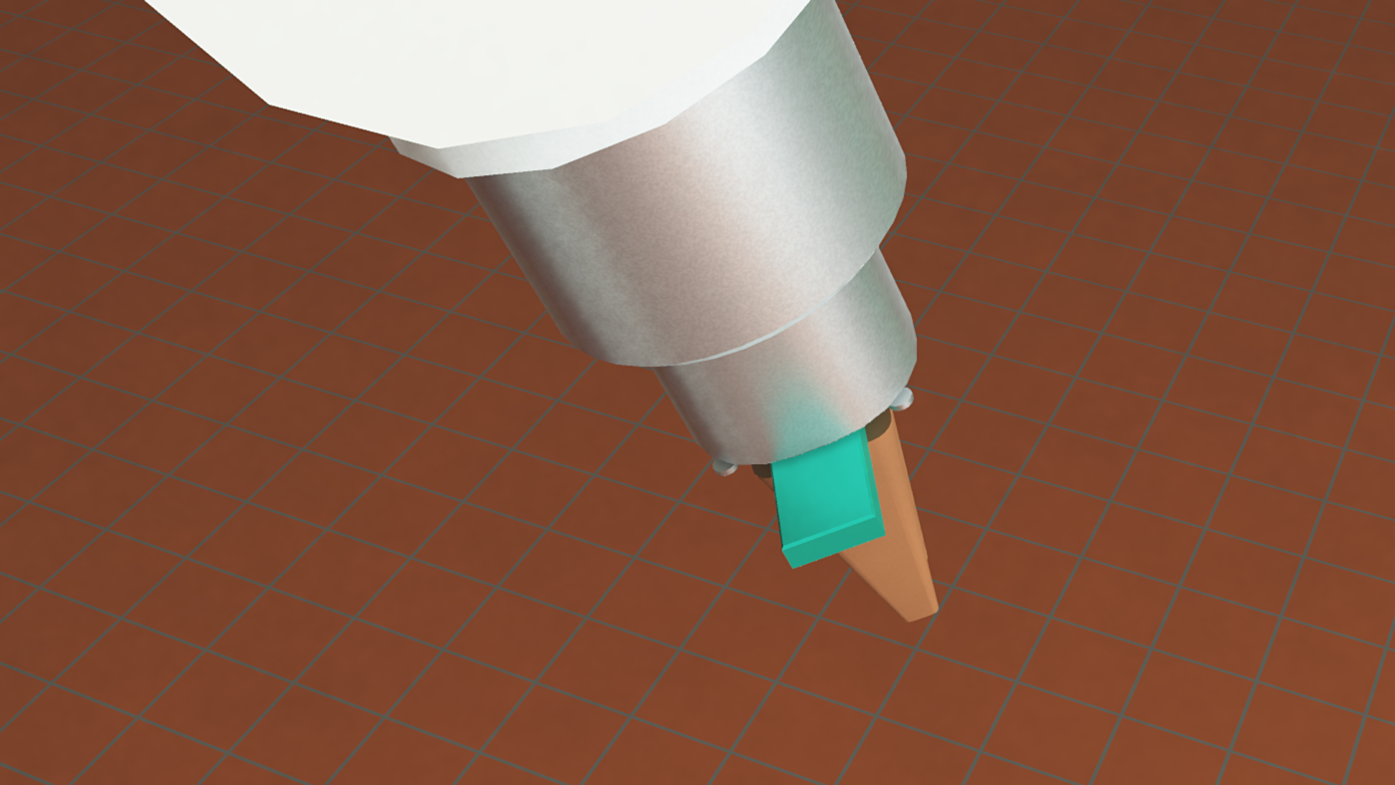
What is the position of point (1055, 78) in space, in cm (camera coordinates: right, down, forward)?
(24.9, -21.9, 141.5)

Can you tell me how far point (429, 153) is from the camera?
12.75 inches

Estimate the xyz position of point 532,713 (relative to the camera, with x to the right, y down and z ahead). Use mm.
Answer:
(-73, 143, 906)

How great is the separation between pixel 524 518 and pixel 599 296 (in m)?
0.685

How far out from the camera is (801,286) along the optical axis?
0.340 metres

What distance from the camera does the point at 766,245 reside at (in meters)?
0.333

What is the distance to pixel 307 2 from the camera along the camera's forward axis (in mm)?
264

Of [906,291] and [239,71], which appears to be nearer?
[239,71]

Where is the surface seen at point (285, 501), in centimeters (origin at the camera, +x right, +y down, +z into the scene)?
(-20.8, 5.5, 102.7)

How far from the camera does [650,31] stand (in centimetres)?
28.3

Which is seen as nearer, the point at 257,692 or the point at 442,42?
the point at 442,42

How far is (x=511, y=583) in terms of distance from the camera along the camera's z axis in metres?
0.977

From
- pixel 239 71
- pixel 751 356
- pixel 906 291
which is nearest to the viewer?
pixel 239 71

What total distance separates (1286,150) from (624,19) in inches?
44.45

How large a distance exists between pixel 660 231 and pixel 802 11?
42mm

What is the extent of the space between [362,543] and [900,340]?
663mm

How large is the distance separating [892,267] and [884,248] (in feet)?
0.071

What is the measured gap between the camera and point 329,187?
50.59 inches

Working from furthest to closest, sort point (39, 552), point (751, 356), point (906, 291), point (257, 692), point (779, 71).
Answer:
point (906, 291)
point (39, 552)
point (257, 692)
point (751, 356)
point (779, 71)

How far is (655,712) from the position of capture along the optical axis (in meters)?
0.907

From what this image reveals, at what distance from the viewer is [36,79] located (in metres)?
1.404

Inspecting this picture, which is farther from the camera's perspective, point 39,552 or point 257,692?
point 39,552

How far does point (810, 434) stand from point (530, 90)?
0.112 m
